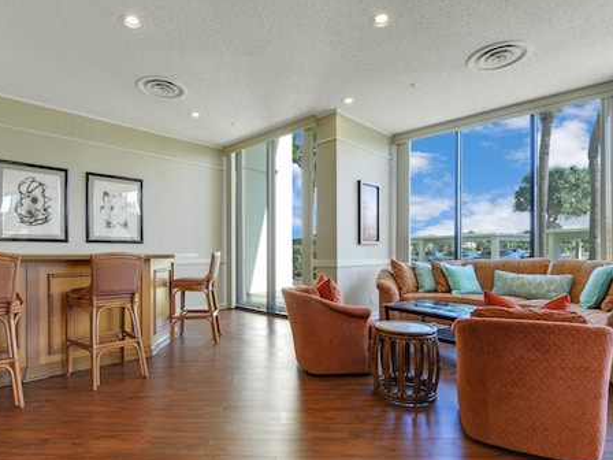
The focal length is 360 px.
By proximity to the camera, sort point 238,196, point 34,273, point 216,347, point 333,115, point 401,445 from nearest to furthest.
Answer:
point 401,445 < point 34,273 < point 216,347 < point 333,115 < point 238,196

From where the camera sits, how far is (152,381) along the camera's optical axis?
2.76m

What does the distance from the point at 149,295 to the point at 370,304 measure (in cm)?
336

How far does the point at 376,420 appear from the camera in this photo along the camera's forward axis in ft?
7.13

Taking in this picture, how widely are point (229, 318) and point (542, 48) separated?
196 inches

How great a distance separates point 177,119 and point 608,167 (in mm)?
5511

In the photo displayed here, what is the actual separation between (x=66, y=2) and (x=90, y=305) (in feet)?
7.50

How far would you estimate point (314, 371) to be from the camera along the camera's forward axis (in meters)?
2.93

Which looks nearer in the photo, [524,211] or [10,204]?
[10,204]

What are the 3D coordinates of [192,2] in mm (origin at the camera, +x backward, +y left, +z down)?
(-2734, 862, -1679)

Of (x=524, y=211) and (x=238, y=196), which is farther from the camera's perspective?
(x=238, y=196)

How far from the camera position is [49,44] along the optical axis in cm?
319

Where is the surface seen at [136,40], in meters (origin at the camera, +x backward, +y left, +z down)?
(-3.19, 1.51, -1.66)

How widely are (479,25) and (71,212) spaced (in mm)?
5090

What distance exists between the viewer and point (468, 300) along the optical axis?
14.2ft

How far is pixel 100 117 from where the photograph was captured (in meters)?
4.98

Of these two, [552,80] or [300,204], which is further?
[300,204]

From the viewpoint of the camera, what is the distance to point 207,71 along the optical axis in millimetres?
3796

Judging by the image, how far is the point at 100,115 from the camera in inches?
194

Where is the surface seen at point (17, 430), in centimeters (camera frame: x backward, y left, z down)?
(-192, 172, 119)

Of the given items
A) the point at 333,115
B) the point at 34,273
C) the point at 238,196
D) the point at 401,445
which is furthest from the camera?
the point at 238,196

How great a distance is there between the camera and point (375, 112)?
513 centimetres

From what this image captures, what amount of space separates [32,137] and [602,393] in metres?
5.94
